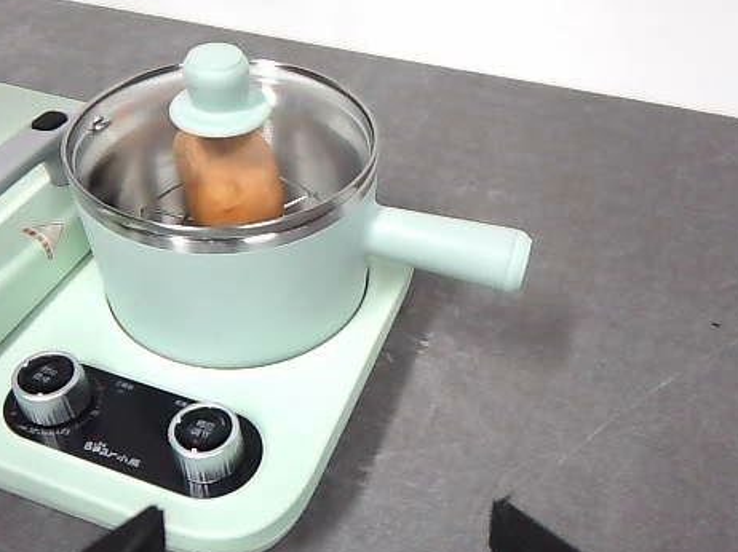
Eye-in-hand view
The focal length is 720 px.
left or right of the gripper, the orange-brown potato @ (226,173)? Left
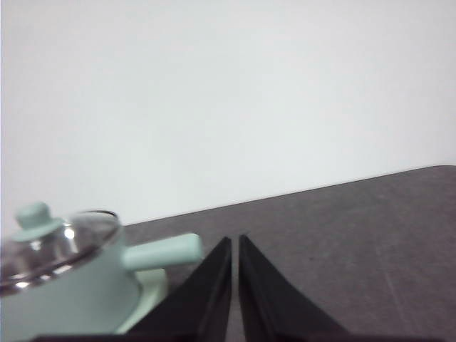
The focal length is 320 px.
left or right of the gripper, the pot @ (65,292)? Left
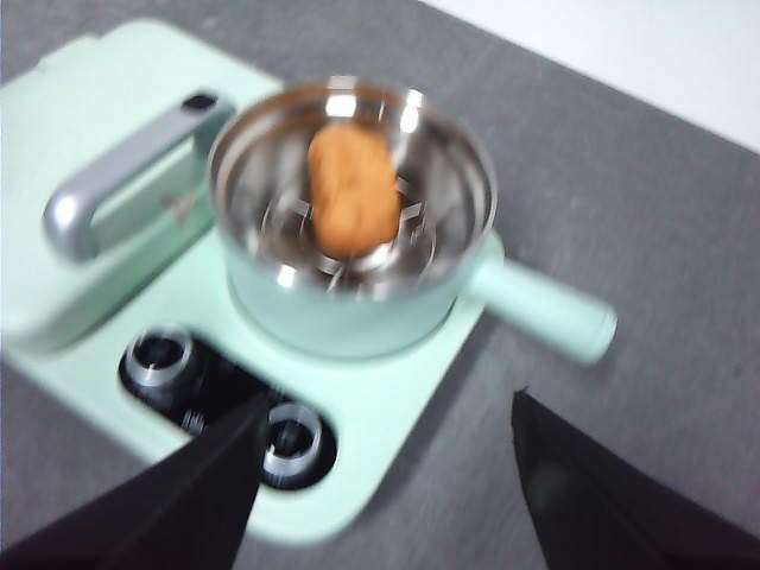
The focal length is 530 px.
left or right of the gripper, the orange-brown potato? Left
